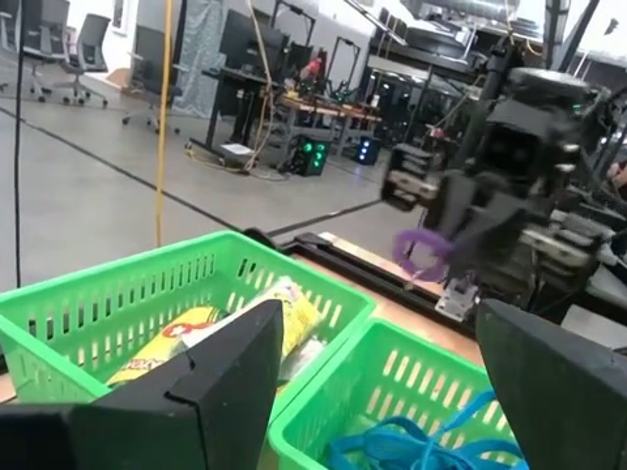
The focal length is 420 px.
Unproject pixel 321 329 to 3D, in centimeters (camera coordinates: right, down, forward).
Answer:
(0.6, 5.8, 25.9)

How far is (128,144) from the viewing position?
4.24 m

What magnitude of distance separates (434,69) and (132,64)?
3732mm

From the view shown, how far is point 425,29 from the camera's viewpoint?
210.54 inches

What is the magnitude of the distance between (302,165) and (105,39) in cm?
295.1

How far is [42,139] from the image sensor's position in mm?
3696

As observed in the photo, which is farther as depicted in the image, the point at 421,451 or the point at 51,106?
the point at 51,106

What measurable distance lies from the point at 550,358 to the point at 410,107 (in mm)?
5987

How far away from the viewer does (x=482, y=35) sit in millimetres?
5182

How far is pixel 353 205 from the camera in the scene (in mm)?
4476

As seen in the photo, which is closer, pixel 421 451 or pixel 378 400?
pixel 421 451

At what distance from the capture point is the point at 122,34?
17.810 ft

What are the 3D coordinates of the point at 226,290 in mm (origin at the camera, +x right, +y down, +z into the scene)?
(-57, 37, 285)

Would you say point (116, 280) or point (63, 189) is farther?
point (63, 189)

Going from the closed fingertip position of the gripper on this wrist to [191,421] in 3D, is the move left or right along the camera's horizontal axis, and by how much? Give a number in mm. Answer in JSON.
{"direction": "left", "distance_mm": 34}

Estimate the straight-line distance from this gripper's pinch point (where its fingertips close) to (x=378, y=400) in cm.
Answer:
13.9

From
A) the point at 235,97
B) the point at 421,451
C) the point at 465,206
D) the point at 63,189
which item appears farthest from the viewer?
the point at 235,97

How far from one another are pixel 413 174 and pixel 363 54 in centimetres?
570.4

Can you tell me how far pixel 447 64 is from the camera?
5.37m

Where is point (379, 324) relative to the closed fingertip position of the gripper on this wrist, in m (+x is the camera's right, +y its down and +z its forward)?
(0.018, 0.028, 0.117)

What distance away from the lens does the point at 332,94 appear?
5.58 meters

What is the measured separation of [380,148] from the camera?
606.8 centimetres

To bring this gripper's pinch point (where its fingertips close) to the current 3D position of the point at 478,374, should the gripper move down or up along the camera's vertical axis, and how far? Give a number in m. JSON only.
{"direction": "down", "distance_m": 0.051}

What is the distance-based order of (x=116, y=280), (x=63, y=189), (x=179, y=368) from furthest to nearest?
(x=63, y=189), (x=116, y=280), (x=179, y=368)

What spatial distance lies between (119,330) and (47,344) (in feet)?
0.12

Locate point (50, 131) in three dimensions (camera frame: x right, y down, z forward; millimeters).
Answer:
(-2349, -930, 3943)

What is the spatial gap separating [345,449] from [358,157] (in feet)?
20.06
